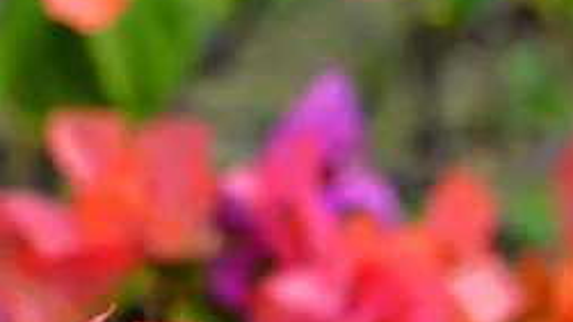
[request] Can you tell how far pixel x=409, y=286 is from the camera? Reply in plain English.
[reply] About 38.7 cm.
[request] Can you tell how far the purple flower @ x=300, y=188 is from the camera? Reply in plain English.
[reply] About 39.7 cm.
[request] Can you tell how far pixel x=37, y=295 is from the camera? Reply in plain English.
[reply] About 40.6 cm.
